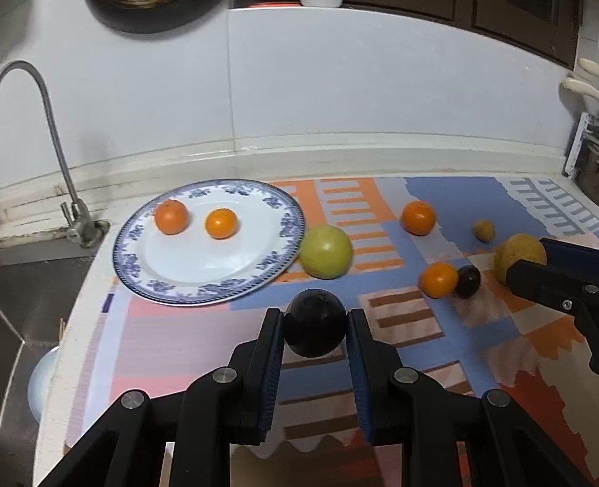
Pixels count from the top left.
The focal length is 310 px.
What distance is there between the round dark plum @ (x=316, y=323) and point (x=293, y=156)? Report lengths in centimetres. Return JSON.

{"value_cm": 35}

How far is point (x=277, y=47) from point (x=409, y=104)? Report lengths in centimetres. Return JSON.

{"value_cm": 21}

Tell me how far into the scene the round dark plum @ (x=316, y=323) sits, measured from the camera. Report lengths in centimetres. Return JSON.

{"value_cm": 11}

